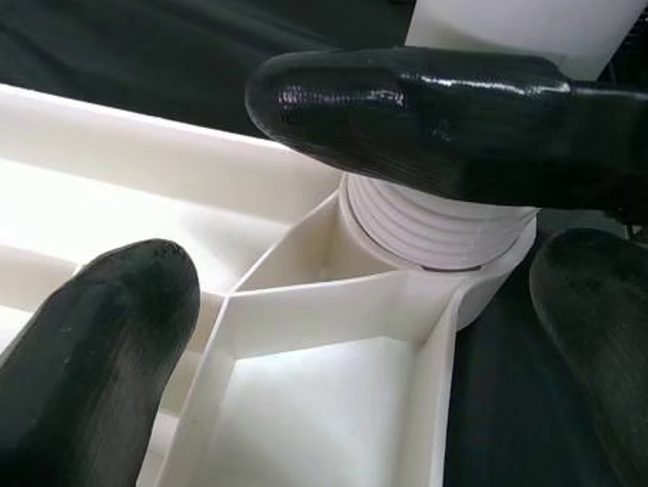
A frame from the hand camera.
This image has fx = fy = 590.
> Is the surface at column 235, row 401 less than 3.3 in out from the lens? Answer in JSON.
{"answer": false}
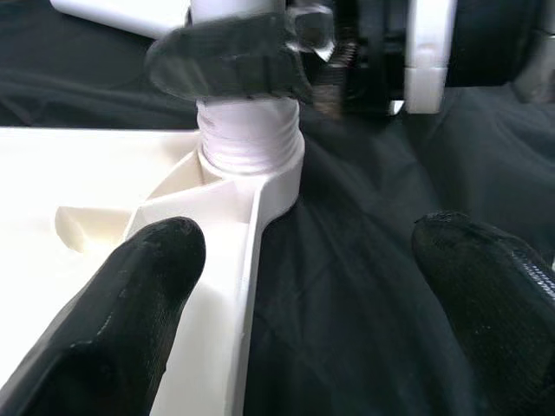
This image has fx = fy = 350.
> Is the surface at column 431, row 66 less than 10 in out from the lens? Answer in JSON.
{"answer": true}
